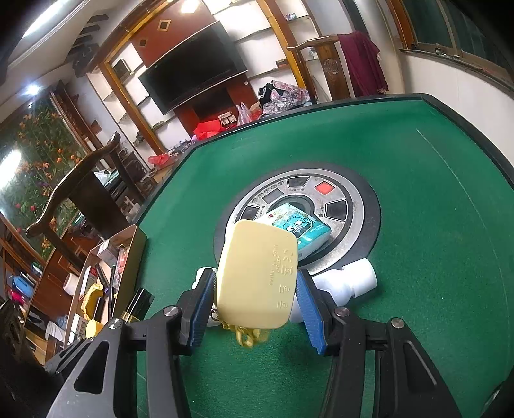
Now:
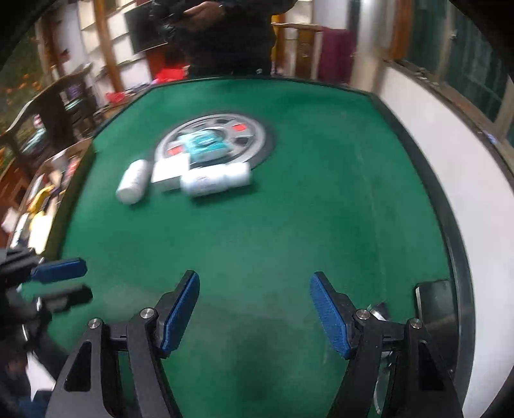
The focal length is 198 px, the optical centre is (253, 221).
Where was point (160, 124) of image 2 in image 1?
[218, 197]
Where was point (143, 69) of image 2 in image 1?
[178, 128]
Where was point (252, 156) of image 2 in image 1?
[360, 233]
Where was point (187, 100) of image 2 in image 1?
[240, 158]
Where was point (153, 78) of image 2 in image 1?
[190, 135]
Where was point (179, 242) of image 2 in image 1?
[293, 381]
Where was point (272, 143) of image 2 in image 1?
[375, 204]
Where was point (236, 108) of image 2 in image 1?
[306, 158]
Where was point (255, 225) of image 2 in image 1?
hidden
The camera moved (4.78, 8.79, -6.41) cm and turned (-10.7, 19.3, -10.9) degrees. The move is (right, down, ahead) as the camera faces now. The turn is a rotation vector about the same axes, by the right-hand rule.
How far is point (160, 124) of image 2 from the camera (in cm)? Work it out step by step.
Same point in image 1: (218, 197)
Lens distortion: too large to triangulate
Estimated depth ≈ 38.1 cm
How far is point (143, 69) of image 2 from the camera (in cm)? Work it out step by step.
Same point in image 1: (178, 128)
Lens distortion: too large to triangulate
Estimated depth ≈ 174.3 cm
